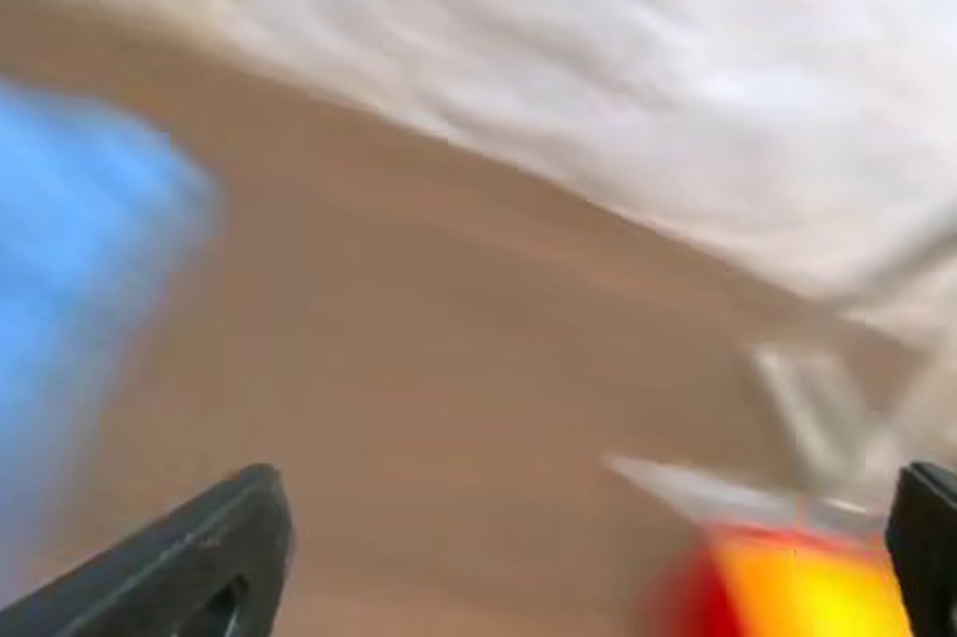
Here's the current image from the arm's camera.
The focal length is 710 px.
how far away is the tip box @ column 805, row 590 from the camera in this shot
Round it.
12 in
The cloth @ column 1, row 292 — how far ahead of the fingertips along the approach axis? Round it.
6 in
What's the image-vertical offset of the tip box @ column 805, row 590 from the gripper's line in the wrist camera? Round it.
8 in down
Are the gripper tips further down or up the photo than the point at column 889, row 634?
Up
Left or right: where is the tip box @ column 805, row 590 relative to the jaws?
Right
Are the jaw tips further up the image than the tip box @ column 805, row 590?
Yes
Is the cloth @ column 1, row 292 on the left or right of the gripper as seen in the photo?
Left
